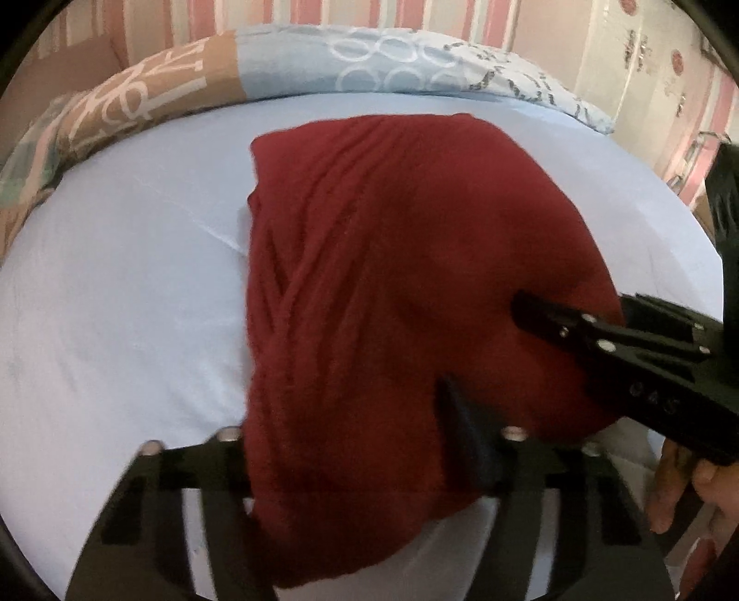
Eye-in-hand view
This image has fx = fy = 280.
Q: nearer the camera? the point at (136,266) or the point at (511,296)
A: the point at (511,296)
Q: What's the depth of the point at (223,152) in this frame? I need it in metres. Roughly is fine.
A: 0.29 metres
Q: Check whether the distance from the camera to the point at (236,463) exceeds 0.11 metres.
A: nope
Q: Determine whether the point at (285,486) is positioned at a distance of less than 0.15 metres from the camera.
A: yep
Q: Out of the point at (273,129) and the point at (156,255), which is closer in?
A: the point at (156,255)
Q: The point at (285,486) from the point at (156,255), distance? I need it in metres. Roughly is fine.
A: 0.20 metres
